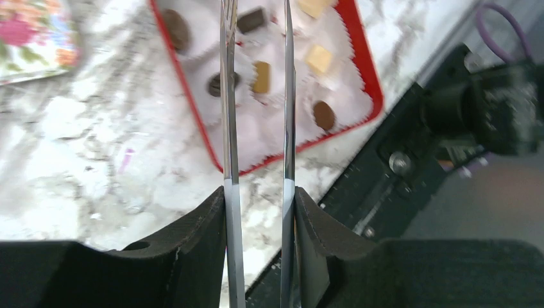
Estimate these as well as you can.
Estimate the chocolate @ column 323, row 113's real width, not how big it looks in the image. Report lengths in millimeters. Roughly is fine. Reply in plain English. From the image, the width of the chocolate @ column 323, row 113 is estimated at 30mm.
Determine the distance from the chocolate @ column 323, row 113 to the red box @ column 350, row 12. Report lengths in millimeters. Roughly is fine. Reply in plain English. The segment joining the chocolate @ column 323, row 113 and the red box @ column 350, row 12 has a length of 106mm.
